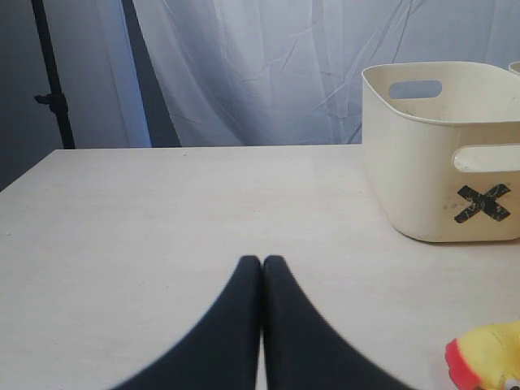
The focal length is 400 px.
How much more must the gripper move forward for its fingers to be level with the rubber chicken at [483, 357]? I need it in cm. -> about 11.7 cm
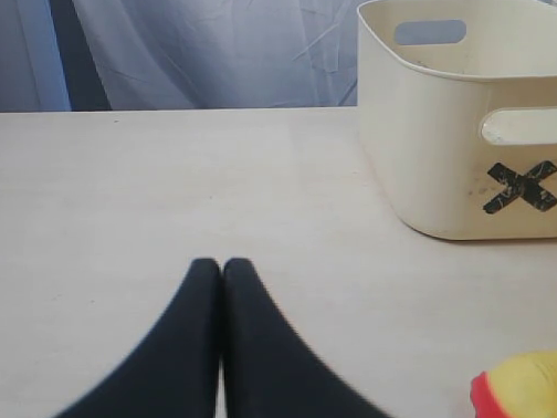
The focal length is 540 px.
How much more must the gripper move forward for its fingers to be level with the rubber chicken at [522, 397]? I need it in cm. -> about 11.7 cm
